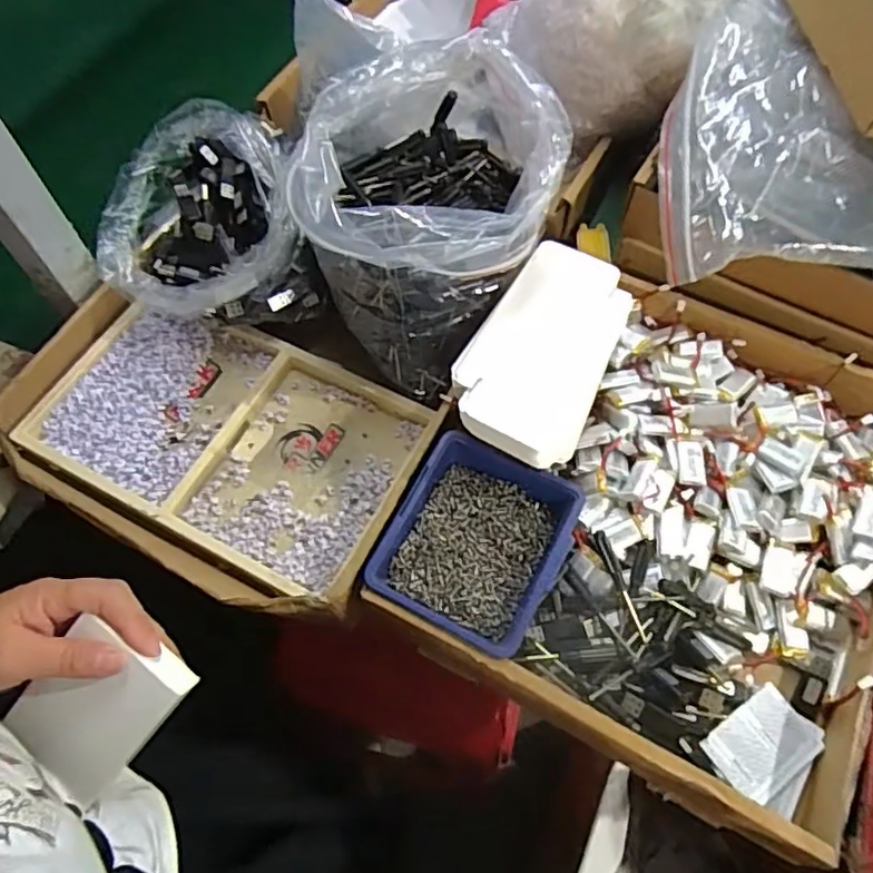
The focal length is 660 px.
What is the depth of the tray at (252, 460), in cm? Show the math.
Opposite edges: (73, 365), (382, 530)
Actual size ≈ 31.1 cm
Size in the image = √((382 − 73)² + (530 − 365)²) = 350 px
Distance = focal length × actual size ÷ size in the image = 660 × 31.1 ÷ 350 = 58.6 cm
